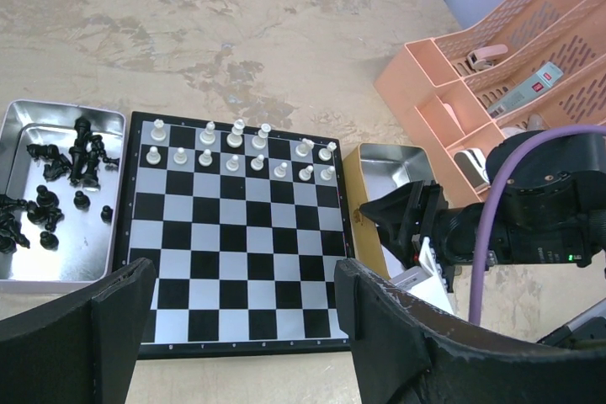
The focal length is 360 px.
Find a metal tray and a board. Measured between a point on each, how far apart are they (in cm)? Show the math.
Metal tray: pixel (30, 271), depth ≈ 35.5 cm
Board: pixel (241, 231), depth ≈ 42.0 cm
Difference across the image ≈ 20.7 cm
Depth difference = 42.0 - 35.5 = 6.5 cm
Total distance = √(difference across the image² + depth difference²) = √(20.7² + 6.5²) = 21.7 cm
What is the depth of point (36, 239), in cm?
36.6
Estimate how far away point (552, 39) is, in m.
0.614
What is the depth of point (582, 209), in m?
0.250
